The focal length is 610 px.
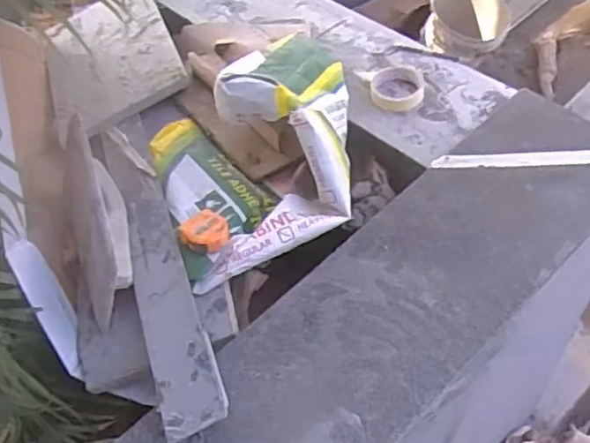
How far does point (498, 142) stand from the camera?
0.88 metres

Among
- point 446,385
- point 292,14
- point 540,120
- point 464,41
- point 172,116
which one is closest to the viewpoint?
point 446,385

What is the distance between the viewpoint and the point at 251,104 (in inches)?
32.83

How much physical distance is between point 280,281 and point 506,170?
1.162 feet

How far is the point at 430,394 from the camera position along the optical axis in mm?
685

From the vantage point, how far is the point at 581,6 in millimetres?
2401

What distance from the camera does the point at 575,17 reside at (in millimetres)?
2366

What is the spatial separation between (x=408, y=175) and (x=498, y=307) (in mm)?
265

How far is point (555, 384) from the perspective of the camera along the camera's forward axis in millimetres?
1540

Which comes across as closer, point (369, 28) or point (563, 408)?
point (369, 28)

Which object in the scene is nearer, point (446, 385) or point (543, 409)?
point (446, 385)

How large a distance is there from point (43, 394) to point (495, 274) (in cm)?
58.1

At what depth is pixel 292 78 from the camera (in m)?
0.95

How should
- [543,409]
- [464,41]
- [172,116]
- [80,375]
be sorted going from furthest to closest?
[464,41], [543,409], [172,116], [80,375]

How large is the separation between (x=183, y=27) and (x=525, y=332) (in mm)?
1083

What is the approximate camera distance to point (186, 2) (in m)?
1.22

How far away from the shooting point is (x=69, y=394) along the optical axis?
0.84m

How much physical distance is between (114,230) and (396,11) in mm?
1082

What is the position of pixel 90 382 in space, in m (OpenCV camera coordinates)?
(-0.253, 0.199, 0.755)

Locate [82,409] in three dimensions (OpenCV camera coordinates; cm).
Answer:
(-29.5, 26.0, 84.7)

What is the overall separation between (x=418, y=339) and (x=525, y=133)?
1.207 ft

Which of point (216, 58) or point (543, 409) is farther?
point (543, 409)

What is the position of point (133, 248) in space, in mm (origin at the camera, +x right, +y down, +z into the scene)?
(-219, 37, 829)
